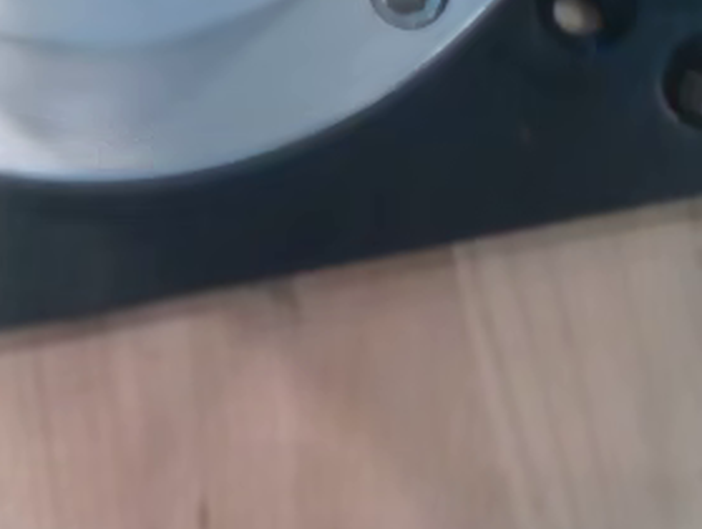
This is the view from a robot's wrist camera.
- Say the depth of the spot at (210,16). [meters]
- Estimated at 0.132m.
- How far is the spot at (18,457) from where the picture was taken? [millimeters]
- It's about 175mm away.
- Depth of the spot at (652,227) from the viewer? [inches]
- 7.3in or so.
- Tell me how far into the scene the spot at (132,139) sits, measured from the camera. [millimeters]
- Depth: 160mm.
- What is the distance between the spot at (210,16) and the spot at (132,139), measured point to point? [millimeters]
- I'd say 32mm.
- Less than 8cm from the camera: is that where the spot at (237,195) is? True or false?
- False
